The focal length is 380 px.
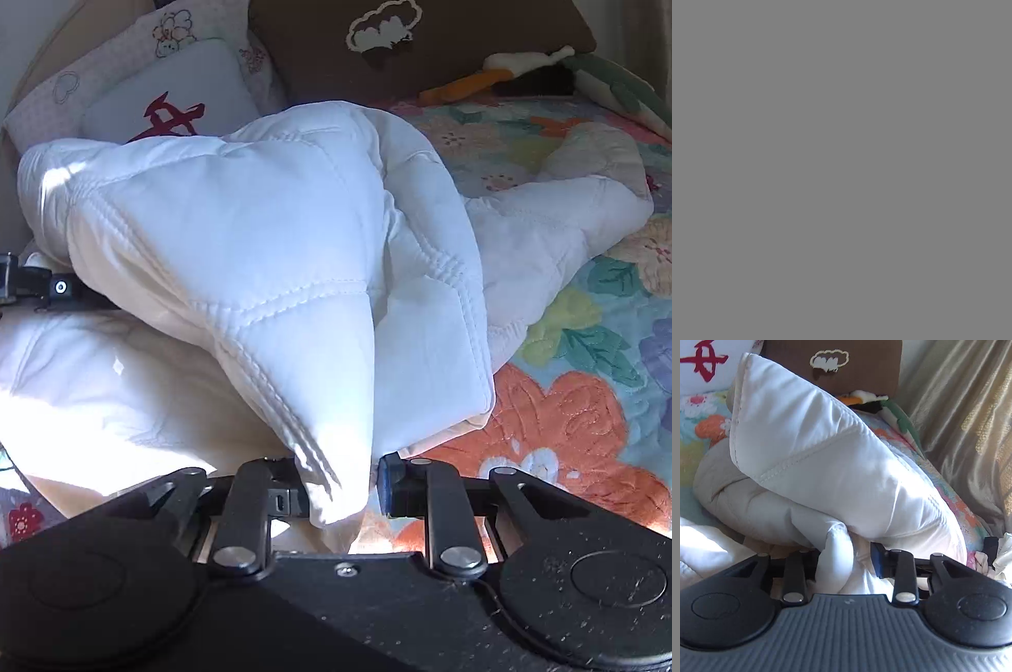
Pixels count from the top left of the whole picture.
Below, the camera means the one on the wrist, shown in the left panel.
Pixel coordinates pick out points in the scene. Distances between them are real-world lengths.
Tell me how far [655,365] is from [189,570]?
294 mm

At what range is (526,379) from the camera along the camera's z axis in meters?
0.225

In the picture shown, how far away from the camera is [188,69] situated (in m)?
0.516

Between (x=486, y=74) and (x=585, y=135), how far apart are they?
0.984ft

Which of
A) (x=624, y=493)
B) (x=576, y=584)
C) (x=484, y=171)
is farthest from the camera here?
(x=484, y=171)

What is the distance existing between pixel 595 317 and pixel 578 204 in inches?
4.01

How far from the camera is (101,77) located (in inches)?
20.55

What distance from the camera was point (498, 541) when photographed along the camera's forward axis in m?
0.066

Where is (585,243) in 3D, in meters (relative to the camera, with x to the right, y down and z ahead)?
(0.210, -0.081, 0.264)

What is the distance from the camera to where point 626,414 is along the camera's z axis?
0.188 metres

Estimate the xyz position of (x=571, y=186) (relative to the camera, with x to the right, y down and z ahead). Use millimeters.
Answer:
(211, -138, 276)

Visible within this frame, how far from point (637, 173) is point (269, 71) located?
66.4 centimetres

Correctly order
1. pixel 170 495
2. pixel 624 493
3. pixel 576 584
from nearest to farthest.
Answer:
1. pixel 576 584
2. pixel 170 495
3. pixel 624 493

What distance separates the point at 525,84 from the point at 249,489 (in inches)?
31.66

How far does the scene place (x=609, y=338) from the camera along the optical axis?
22.7 centimetres

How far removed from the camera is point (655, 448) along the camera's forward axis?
0.545 ft

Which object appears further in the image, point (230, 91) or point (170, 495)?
point (230, 91)

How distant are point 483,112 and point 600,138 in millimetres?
256

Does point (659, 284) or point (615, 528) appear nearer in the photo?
point (615, 528)

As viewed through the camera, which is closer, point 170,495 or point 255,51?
point 170,495

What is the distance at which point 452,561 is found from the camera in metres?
0.051

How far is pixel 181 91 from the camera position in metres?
0.531

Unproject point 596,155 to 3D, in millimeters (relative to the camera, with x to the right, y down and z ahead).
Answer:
(287, -204, 313)
